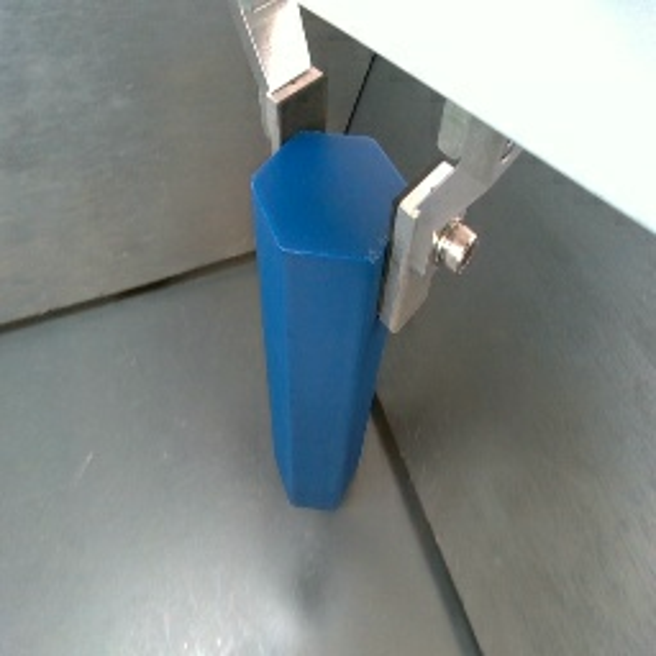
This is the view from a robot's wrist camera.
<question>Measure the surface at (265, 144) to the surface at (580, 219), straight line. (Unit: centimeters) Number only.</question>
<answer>21</answer>
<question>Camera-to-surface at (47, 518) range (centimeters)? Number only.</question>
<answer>22</answer>
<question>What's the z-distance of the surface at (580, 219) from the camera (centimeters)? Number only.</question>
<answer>20</answer>
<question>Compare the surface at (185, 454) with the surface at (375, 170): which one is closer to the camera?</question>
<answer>surface at (375, 170)</answer>
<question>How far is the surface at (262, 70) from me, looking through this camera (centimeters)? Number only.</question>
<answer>13</answer>
